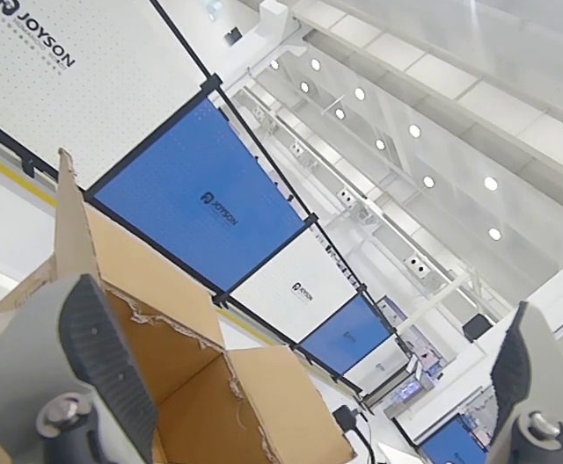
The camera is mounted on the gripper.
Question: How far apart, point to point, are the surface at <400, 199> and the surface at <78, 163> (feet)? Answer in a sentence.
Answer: distance from the surface at <400, 199> to the surface at <78, 163> is roughly 19.9 ft

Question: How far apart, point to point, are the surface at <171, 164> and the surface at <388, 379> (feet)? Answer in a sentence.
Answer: distance from the surface at <171, 164> to the surface at <388, 379> is roughly 15.7 ft

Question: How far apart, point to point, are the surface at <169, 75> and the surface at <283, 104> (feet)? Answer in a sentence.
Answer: distance from the surface at <169, 75> to the surface at <283, 104> is roughly 19.6 ft

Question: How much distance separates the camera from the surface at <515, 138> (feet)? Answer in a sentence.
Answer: The distance from the camera to the surface at <515, 138> is 18.0 ft.

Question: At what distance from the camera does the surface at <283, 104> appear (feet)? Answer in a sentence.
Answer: From the viewpoint of this photo, the surface at <283, 104> is 27.1 ft away.

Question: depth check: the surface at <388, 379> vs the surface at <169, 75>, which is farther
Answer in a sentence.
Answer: Ranking the surface at <388, 379> and the surface at <169, 75> by depth, the farther comes out as the surface at <388, 379>.

